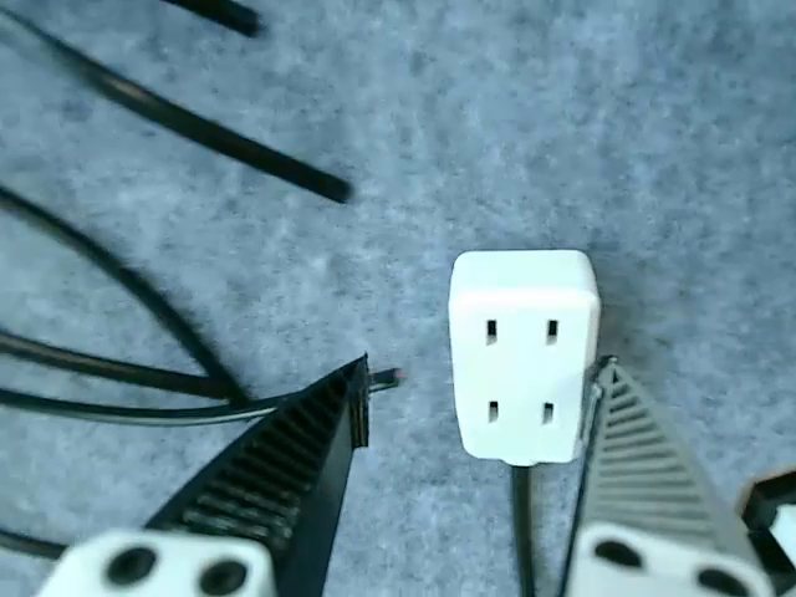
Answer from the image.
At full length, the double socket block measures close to 52 mm.
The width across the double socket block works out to 29 mm.
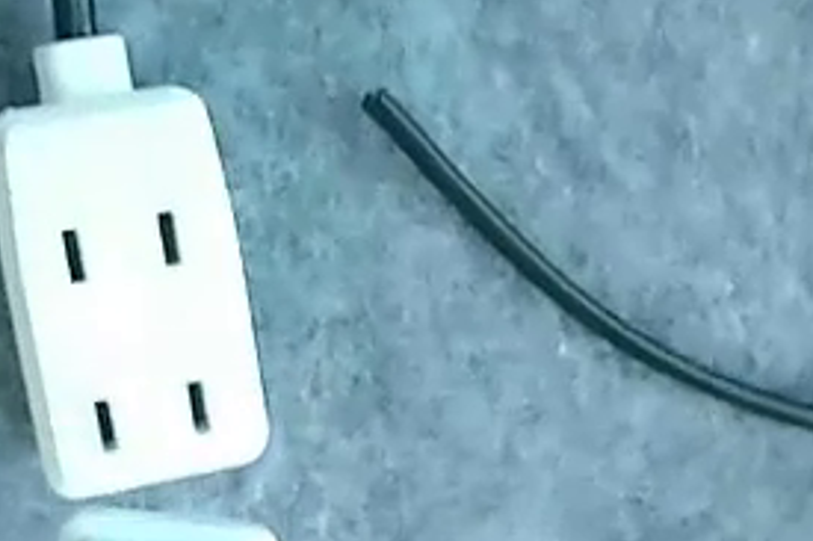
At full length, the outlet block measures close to 55 mm.
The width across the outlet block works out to 29 mm.
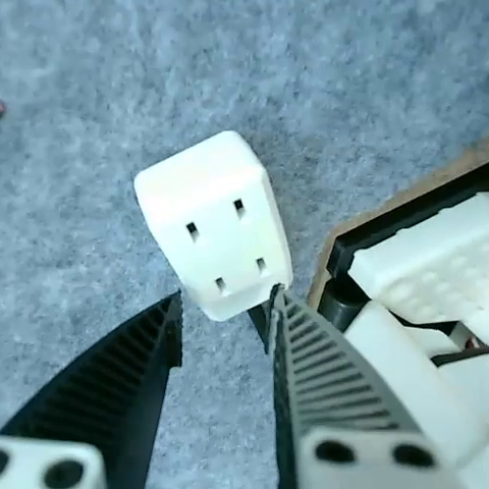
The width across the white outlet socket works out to 30 mm.
